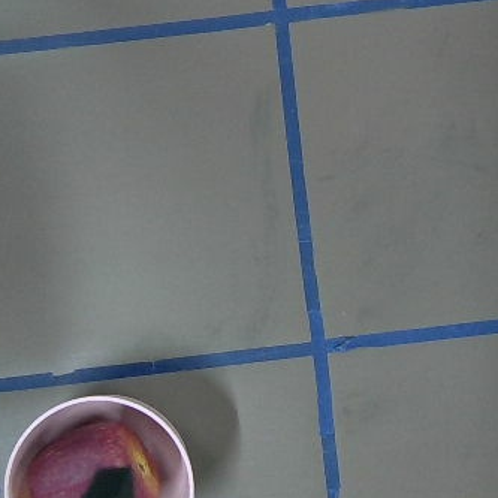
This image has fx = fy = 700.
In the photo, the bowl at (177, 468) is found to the left of the gripper.
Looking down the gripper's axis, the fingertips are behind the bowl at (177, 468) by 30.9 centimetres.
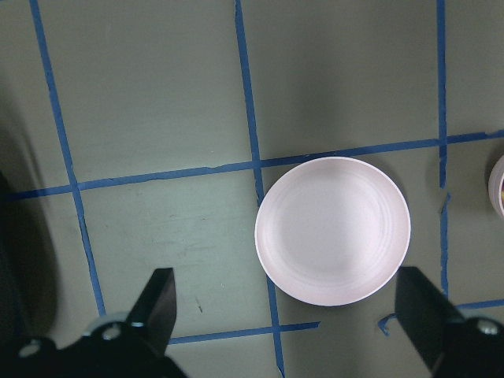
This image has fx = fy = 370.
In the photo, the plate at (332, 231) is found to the right of the gripper.
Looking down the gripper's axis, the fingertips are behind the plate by 32.4 centimetres.
